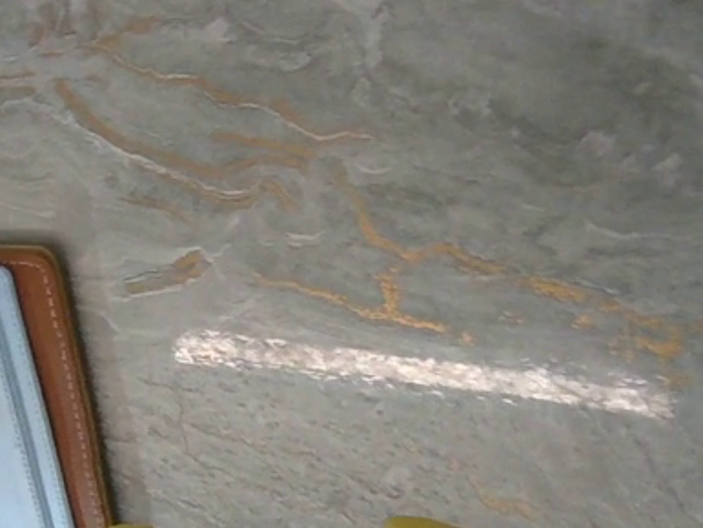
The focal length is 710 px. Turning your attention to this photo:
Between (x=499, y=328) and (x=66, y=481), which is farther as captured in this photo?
(x=66, y=481)

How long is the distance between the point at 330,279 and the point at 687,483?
0.262 ft

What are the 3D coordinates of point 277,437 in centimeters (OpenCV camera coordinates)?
(-1.8, 4.2, 16.9)

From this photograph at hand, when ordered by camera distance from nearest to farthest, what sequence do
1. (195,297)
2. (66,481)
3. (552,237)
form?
(552,237)
(195,297)
(66,481)

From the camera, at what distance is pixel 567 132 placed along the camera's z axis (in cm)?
12.9

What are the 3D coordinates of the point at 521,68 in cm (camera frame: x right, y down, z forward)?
(2.9, -3.4, 12.7)

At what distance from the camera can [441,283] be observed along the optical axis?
0.145 metres

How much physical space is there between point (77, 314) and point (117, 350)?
1.4 centimetres

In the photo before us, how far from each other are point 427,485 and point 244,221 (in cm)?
7.2

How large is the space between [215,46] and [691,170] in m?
0.089

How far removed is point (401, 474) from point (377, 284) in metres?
0.046

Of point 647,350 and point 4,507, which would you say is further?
point 4,507

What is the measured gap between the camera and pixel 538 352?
144 millimetres

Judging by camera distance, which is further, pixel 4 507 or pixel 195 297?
pixel 4 507

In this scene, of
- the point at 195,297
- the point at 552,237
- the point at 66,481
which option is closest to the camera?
the point at 552,237

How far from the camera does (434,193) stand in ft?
0.455

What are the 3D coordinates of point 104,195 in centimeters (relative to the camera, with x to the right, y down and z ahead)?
(-5.7, -1.6, 16.0)

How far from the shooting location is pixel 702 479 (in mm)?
143

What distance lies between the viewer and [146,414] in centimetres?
17.9

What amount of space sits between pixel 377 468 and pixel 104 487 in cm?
7.7

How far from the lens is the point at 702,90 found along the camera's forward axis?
0.398 ft

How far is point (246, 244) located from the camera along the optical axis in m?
0.154

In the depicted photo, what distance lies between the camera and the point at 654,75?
12.2 centimetres
